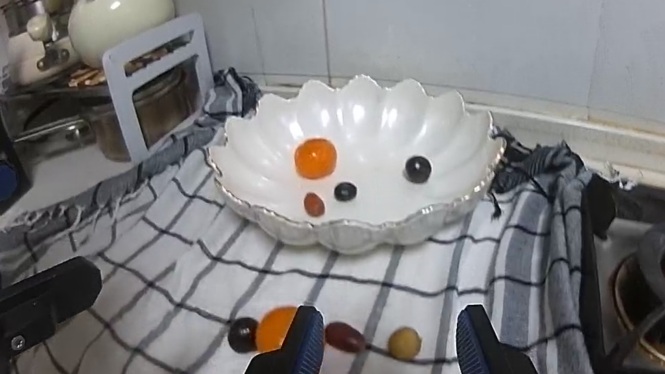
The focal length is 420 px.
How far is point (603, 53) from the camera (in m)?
0.424
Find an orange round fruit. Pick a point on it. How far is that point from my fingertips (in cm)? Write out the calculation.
Where the fingertips would meet: pixel (393, 318), depth ≈ 12.9 cm
Orange round fruit: pixel (316, 156), depth ≈ 42.8 cm
Forward = object depth - fingertip depth = 42.8 - 12.9 = 29.9 cm
Right of the fingertips ≈ -7.7 cm
Down from the fingertips ≈ -8.4 cm
Straight-line distance = sqrt(forward^2 + right^2 + down^2) = sqrt(29.9^2 + (-7.7)^2 + (-8.4)^2) = 32.0 cm
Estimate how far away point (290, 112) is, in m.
0.481
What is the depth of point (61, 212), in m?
0.396
